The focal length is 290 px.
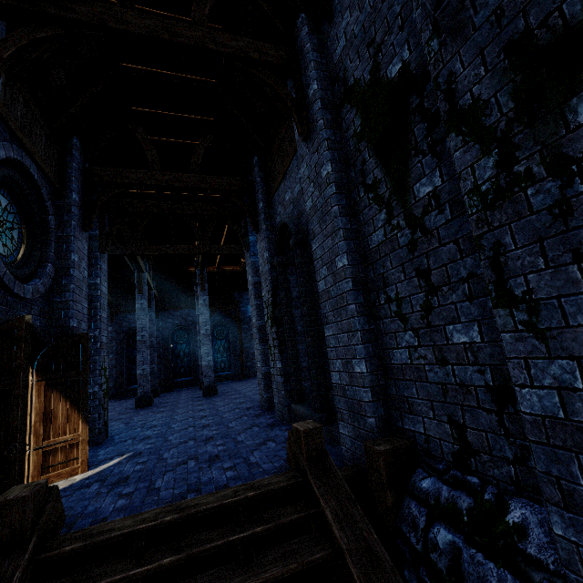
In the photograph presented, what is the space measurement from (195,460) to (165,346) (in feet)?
59.2

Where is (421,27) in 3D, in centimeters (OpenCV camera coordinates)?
(118, -239, 264)

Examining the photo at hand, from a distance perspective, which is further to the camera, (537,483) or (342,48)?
(342,48)

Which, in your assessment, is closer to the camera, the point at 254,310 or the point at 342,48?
the point at 342,48

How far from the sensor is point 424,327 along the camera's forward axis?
3.19 metres

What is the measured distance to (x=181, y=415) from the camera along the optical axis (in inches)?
403

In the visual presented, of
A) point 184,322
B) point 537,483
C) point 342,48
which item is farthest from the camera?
point 184,322

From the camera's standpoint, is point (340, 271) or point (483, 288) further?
point (340, 271)

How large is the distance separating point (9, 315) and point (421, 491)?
6065 millimetres

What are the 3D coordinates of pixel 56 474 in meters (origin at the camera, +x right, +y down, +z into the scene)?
(-4.21, 3.26, 5.21)

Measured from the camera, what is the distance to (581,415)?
1.71 m

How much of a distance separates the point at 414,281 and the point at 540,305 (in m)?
1.44

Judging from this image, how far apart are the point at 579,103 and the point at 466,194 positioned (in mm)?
769

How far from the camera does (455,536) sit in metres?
2.44

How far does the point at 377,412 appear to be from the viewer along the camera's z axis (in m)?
3.77

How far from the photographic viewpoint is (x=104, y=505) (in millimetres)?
4059

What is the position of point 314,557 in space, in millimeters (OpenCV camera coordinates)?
(217, 2480, 2723)

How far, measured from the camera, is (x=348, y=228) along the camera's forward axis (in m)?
4.29

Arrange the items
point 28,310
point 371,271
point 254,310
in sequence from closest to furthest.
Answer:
point 371,271 < point 28,310 < point 254,310

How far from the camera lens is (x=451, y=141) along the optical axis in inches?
95.2

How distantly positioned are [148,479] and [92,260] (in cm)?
639

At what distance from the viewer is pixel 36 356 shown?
5.61 metres

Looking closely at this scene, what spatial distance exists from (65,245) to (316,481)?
22.8 ft
